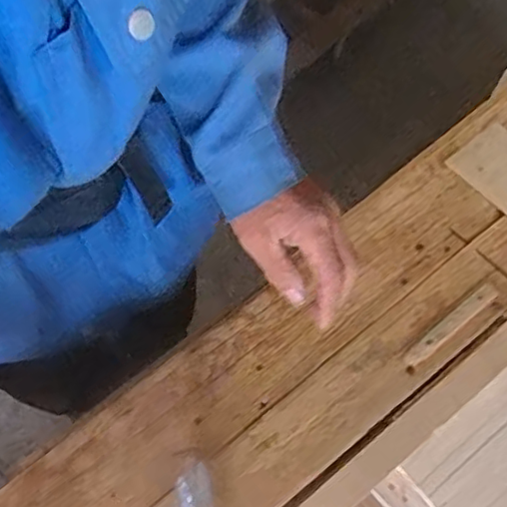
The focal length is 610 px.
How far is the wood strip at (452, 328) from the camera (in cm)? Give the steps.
Edge pixels: (405, 364), (495, 287)
Actual span: about 11.4 cm
Span in pixels = sqrt((495 - 405)^2 + (364 - 287)^2) = 118 px
Distance from the camera = focal length * actual span / span in pixels = 610 * 11.4 / 118 = 58.9 cm
